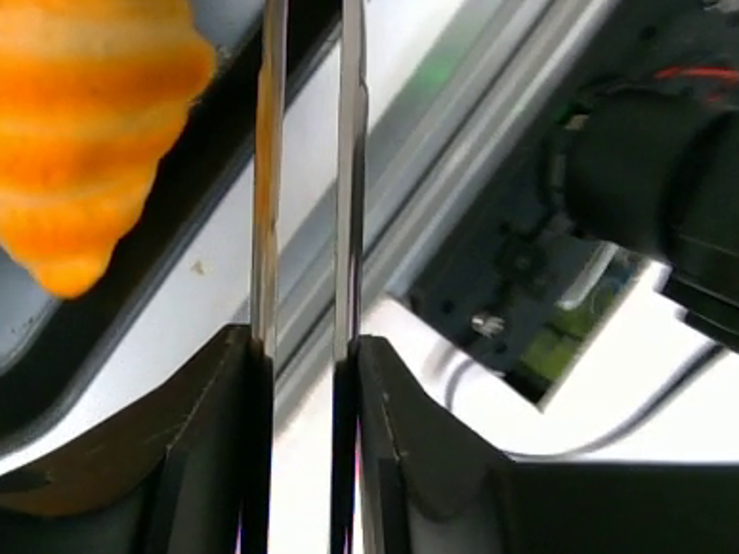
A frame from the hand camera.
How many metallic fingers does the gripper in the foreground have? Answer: Two fingers.
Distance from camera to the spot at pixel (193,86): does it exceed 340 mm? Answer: No.
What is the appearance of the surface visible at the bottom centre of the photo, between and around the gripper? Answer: The surface is plain and white.
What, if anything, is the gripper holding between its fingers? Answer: The gripper is not holding anything between its fingers.
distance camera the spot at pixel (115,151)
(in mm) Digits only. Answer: 188
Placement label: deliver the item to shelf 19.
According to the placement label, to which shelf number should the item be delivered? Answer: The item should be delivered to shelf 19.
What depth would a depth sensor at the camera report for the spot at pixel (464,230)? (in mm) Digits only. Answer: 306
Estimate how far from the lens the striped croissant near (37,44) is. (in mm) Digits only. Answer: 165
